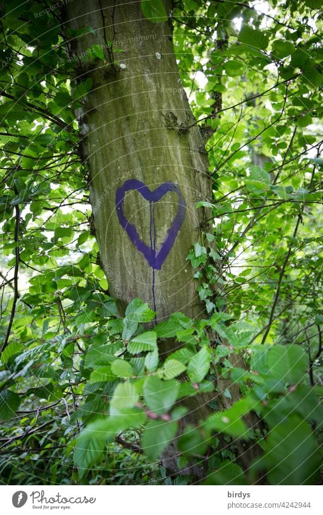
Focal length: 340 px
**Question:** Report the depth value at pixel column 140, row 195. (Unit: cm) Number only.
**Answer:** 72.3

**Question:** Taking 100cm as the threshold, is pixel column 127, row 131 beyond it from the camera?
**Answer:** no

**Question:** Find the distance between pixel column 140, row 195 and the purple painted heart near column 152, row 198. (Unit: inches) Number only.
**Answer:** 1.0

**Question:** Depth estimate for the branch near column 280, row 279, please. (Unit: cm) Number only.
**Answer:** 72.8

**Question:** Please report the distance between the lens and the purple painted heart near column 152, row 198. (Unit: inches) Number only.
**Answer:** 28.3

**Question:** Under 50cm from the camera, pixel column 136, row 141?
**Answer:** no

